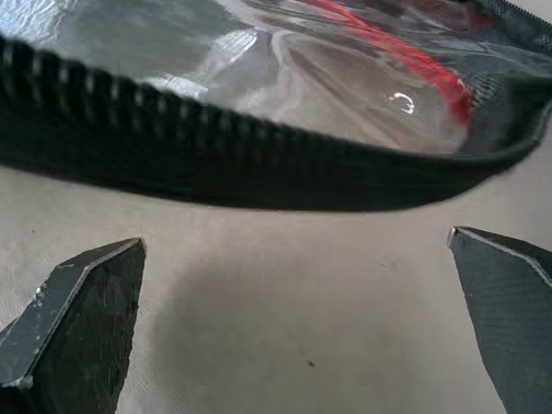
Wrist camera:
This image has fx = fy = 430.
Seen from the camera, the spot at (30,254) lies at a depth of 10.8 centimetres.
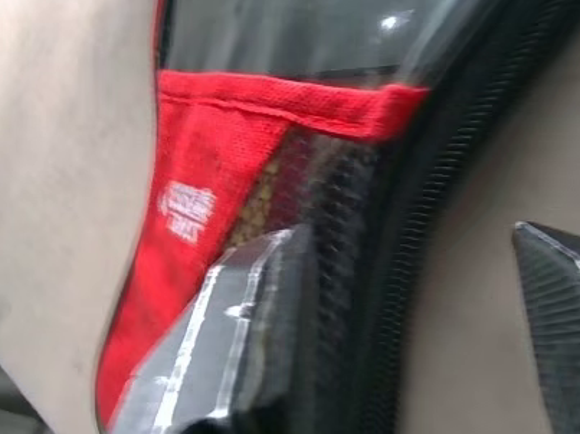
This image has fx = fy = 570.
Seen from the camera, the spot at (65,203) lies at a depth of 28.7 centimetres.
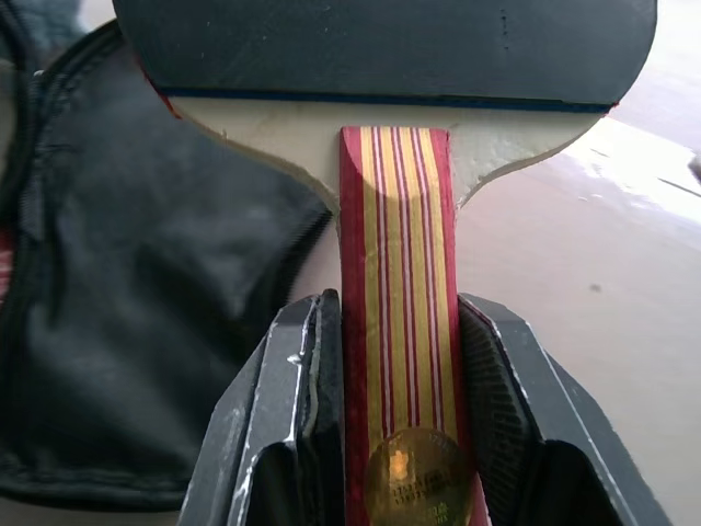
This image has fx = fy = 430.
Seen from the camera, the spot at (351,23) lies at a depth of 10.2 centimetres.
